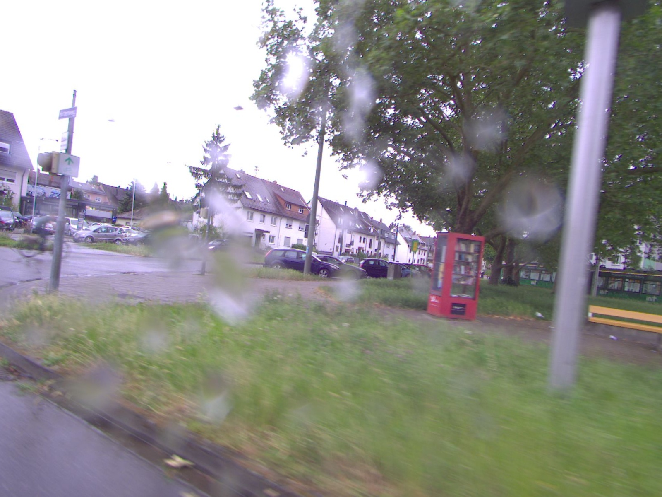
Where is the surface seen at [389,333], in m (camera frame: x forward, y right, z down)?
(6.44, 0.92, 1.28)

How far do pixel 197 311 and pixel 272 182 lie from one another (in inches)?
2586

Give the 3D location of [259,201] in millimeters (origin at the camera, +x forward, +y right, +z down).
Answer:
(62129, -11008, -6850)

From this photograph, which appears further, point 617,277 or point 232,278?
point 617,277

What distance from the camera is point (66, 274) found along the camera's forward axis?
1238 cm

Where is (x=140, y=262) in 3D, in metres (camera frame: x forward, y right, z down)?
(19.89, -9.41, 0.67)

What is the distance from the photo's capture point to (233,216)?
5838cm

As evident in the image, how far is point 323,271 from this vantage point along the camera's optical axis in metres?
23.0

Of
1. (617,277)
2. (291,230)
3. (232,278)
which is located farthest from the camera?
(291,230)

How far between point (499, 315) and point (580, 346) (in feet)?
29.8

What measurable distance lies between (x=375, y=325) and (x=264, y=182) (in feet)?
209

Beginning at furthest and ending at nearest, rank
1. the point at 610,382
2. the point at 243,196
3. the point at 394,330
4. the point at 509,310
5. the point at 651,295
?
the point at 243,196, the point at 651,295, the point at 509,310, the point at 394,330, the point at 610,382

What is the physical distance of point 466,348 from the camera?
18.3ft

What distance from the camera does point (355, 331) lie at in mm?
6073

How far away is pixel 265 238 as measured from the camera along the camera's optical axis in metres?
62.7

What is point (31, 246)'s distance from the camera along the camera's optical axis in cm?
1455

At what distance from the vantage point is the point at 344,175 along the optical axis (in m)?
16.6

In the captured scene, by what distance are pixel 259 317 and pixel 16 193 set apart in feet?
181

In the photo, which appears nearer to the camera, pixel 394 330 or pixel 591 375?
pixel 591 375

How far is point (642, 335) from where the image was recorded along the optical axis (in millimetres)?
10882

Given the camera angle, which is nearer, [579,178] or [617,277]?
[579,178]

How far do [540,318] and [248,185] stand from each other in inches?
2148

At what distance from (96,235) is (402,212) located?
81.0 ft
